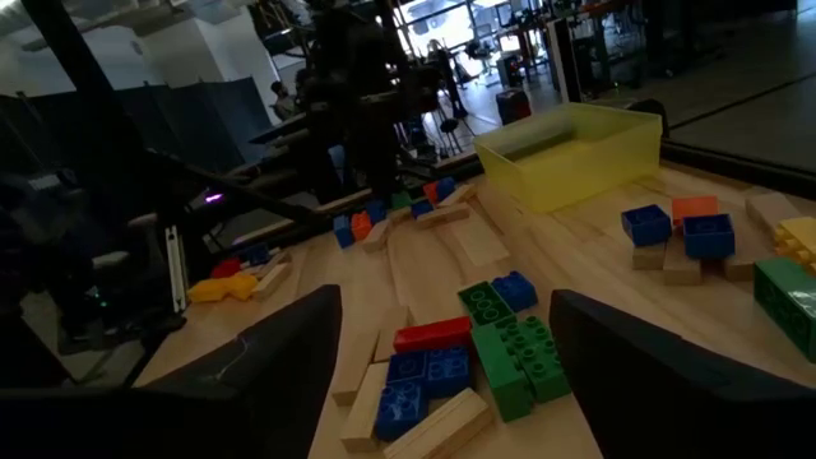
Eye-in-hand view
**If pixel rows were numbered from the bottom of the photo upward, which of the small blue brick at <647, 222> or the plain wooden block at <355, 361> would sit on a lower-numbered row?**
the plain wooden block

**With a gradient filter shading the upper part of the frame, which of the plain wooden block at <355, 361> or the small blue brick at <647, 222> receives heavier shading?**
the small blue brick

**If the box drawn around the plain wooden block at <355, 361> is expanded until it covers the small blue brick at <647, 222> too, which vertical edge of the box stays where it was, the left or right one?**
left

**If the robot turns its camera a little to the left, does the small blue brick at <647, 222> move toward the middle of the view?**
no

